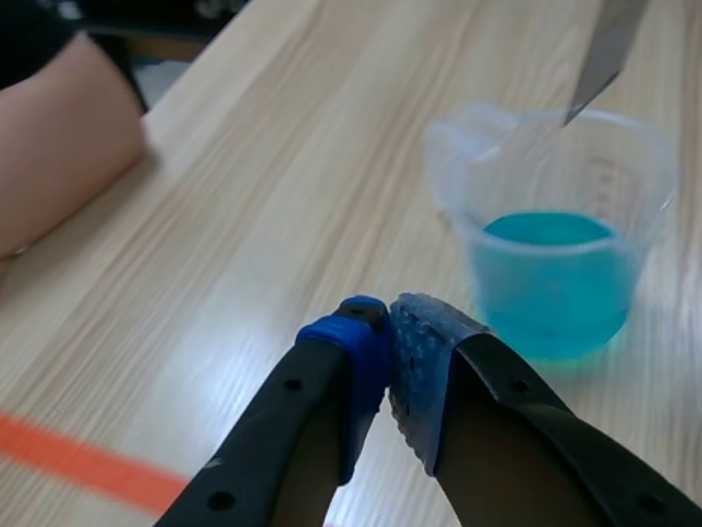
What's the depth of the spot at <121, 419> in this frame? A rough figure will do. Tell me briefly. The spot at <121, 419> sits 30 cm from the camera.
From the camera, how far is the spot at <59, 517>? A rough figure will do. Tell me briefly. The spot at <59, 517> sits 27 cm from the camera.
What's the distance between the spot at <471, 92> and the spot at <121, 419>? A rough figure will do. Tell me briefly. The spot at <471, 92> and the spot at <121, 419> are 34 cm apart.
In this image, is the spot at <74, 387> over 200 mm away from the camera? yes
